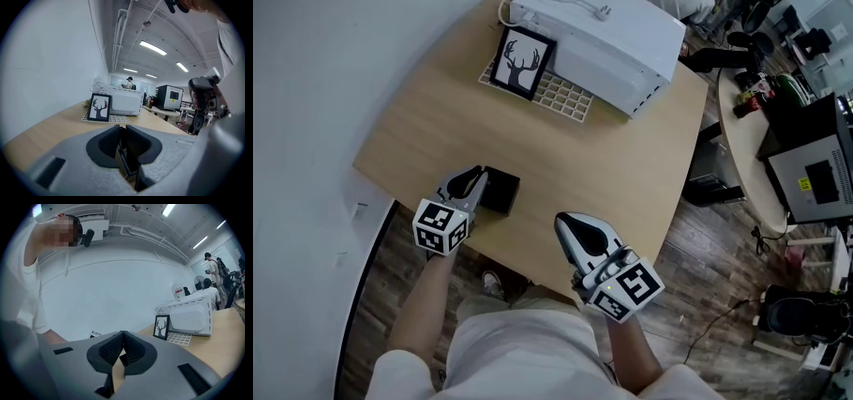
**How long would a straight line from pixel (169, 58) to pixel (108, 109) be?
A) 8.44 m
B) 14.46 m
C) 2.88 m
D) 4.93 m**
D

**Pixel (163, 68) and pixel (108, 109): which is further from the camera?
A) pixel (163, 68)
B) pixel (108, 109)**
A

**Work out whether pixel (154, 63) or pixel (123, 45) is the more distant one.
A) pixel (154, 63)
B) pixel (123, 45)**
A

